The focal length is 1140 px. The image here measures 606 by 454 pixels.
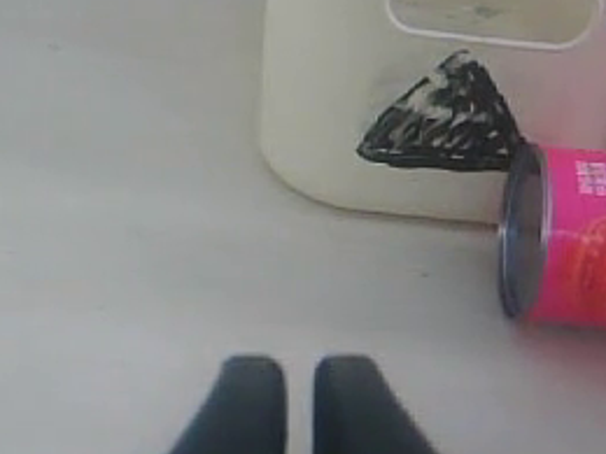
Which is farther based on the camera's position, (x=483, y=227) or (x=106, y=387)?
(x=483, y=227)

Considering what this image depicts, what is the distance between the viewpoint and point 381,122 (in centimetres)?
45.4

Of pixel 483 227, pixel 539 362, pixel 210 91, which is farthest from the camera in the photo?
pixel 210 91

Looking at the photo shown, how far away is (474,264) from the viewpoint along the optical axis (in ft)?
1.538

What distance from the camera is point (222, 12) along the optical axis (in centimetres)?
64.8

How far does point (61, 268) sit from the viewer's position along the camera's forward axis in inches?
17.27

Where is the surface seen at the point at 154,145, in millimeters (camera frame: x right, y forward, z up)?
(-67, 521, 37)

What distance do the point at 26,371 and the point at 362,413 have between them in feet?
1.017

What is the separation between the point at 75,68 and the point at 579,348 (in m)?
0.288

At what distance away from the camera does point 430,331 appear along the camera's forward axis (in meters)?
0.431

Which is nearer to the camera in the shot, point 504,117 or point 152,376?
point 152,376

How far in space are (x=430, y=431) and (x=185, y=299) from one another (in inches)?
4.16

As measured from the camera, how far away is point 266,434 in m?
0.097

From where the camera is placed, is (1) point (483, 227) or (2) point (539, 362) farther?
(1) point (483, 227)

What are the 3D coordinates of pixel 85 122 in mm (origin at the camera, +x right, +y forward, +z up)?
(-101, 532, 49)

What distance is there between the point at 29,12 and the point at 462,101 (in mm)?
282

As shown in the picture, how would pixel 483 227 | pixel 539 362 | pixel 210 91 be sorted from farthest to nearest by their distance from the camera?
pixel 210 91 → pixel 483 227 → pixel 539 362

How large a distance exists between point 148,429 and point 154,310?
0.060 meters

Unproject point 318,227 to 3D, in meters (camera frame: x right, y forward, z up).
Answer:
(0.006, 0.479, 0.000)

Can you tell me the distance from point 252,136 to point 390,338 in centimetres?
15.1

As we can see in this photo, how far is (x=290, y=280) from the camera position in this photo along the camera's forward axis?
44.8 centimetres

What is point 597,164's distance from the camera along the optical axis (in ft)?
1.344

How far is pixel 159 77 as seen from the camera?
0.577 meters
